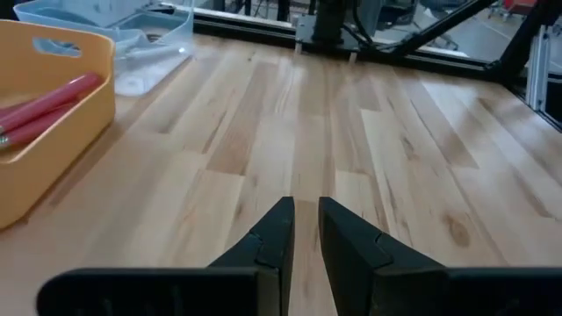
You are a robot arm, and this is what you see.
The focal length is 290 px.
Question: Estimate the sideways and vertical offset of the orange bin at pixel 38,71 from the gripper's line of sight.
1. right 27.1 cm, up 4.2 cm
2. right 27.1 cm, down 4.2 cm
3. left 27.1 cm, up 4.2 cm
4. left 27.1 cm, down 4.2 cm
Answer: 3.

Question: How far is the orange bin at pixel 38,71 beyond where the jaws currently end, along the gripper axis?
1. 21.6 cm
2. 15.0 cm
Answer: 1.

